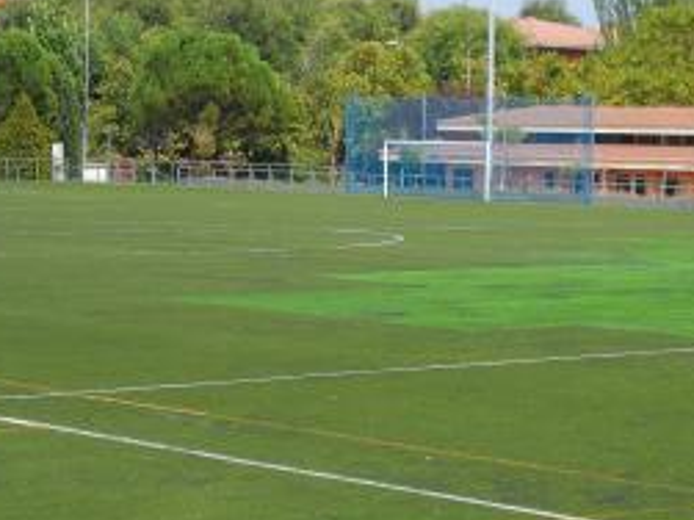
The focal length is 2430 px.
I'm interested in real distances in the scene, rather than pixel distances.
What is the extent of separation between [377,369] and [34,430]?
7338 millimetres

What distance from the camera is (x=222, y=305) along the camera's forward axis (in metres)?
43.6

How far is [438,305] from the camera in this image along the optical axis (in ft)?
144

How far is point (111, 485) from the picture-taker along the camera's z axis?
891 inches

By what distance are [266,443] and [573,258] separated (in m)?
33.3

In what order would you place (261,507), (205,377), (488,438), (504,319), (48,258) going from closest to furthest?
1. (261,507)
2. (488,438)
3. (205,377)
4. (504,319)
5. (48,258)

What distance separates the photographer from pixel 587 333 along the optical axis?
3840 centimetres

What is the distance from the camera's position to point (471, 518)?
20808mm

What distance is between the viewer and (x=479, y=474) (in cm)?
2339

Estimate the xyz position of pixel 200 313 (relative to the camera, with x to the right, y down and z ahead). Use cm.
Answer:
(-248, 91, 4171)

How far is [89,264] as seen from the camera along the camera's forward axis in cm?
5503

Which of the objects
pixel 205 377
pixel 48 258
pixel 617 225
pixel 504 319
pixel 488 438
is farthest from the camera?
pixel 617 225

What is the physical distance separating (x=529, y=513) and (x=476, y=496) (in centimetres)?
101

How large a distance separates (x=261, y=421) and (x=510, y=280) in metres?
23.4

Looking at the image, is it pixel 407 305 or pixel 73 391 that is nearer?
pixel 73 391

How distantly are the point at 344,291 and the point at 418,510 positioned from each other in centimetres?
2599

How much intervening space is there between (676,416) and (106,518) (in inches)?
364

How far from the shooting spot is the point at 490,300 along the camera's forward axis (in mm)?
45179

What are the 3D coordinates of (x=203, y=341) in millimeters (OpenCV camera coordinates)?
(-2145, 1219, 36737)

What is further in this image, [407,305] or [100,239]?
[100,239]

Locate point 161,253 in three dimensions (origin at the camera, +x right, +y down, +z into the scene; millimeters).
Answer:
(-4514, -174, 59975)

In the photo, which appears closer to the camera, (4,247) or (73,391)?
(73,391)

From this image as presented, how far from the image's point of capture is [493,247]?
208 ft
